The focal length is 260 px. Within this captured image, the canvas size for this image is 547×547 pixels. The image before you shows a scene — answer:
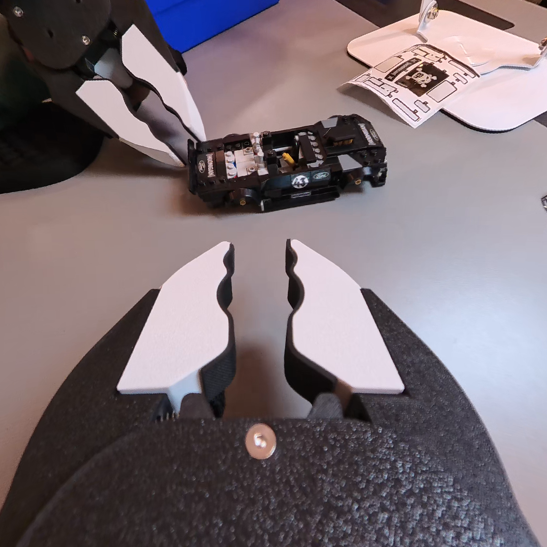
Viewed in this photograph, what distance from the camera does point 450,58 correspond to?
0.278 m

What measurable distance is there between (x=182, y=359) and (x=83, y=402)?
0.023 m

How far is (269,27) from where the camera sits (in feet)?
1.209

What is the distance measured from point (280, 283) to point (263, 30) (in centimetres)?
41.0

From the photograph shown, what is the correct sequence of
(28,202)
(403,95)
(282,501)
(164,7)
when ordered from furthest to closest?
(164,7) → (403,95) → (28,202) → (282,501)

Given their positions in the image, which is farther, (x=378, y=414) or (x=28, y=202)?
(x=28, y=202)

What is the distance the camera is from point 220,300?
3.57 inches

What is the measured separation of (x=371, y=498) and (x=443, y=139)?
29.5 centimetres

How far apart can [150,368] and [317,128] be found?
225mm

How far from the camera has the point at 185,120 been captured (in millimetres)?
208

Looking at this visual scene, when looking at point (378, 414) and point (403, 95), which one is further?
point (403, 95)

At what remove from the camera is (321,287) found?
0.316 ft

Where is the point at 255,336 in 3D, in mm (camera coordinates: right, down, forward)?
(-13, 41, 172)

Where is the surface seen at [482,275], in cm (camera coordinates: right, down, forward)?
(14.1, 0.1, 18.5)

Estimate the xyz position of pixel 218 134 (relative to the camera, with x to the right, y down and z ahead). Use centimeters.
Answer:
(-6.1, -14.9, 26.5)

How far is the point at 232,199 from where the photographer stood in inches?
7.93

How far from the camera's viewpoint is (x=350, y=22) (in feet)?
1.181

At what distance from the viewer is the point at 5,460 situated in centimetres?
14.5

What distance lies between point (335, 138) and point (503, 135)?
168mm

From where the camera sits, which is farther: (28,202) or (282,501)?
(28,202)

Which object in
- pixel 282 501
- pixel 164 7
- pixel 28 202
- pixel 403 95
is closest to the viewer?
pixel 282 501

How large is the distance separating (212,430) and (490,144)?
31.7 centimetres

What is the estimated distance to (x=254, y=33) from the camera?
1.188 feet
